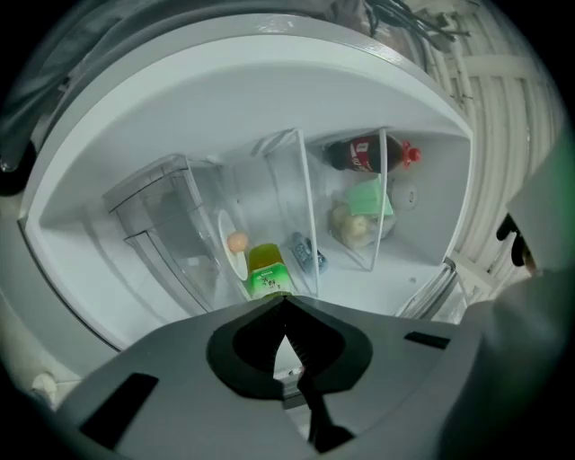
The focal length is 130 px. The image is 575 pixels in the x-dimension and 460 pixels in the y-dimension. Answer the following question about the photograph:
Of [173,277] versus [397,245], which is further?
[397,245]

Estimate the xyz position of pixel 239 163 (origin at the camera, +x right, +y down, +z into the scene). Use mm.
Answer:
(-156, -225, 413)

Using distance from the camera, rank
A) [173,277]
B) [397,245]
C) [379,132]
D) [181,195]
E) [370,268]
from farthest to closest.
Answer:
[397,245], [370,268], [379,132], [173,277], [181,195]

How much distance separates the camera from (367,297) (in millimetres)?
327

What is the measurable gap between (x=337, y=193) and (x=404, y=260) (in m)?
0.380

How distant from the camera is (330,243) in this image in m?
0.561

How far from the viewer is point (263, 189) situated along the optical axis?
1.560ft

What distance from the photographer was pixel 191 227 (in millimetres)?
167

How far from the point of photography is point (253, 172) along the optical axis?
1.445ft

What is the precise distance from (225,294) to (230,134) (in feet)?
0.868

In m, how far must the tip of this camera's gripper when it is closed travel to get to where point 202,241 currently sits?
0.155

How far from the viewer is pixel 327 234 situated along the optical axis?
24.60 inches

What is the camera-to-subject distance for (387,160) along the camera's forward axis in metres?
0.245

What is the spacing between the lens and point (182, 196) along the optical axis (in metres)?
0.149

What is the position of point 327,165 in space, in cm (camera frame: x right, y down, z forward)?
(16.5, -26.0, 49.7)

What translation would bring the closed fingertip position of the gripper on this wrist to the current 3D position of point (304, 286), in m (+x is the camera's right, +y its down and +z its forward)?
(0.050, 0.124, 0.304)

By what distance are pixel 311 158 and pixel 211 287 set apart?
0.509m

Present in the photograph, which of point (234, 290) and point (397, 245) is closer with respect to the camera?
point (234, 290)

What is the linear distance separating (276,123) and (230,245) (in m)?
0.213

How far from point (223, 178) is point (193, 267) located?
1.082ft

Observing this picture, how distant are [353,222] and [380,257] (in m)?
0.168

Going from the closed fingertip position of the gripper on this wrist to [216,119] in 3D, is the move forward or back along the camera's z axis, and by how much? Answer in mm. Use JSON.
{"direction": "back", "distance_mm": 27}

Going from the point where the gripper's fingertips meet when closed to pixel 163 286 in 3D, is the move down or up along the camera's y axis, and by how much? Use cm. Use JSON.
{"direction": "down", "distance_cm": 4.9}

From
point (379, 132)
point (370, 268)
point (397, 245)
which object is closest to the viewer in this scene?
point (379, 132)

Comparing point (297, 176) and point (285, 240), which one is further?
point (285, 240)

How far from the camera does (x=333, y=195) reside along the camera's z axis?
564mm

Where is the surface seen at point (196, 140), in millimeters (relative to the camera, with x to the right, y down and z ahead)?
(-97, -98, 114)
